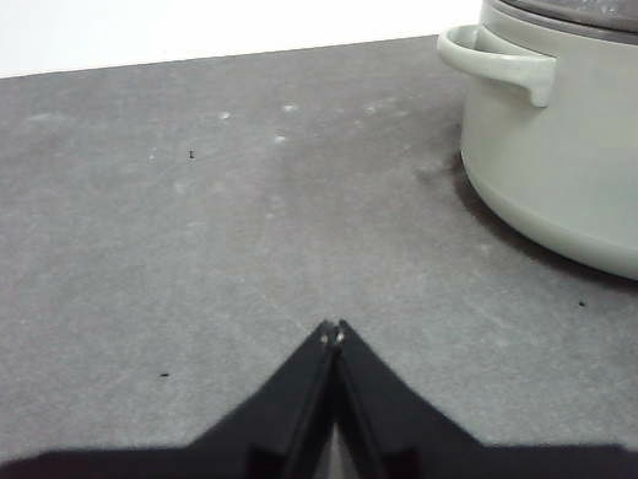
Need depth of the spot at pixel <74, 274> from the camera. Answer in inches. roughly 13.7 inches
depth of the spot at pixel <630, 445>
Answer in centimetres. roughly 22.9 centimetres
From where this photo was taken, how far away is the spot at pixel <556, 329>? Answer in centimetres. roughly 28.4 centimetres
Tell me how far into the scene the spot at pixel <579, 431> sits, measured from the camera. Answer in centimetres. roughly 23.6 centimetres
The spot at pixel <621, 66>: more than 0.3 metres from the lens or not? no
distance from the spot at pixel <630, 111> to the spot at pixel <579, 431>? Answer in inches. roughly 5.6 inches
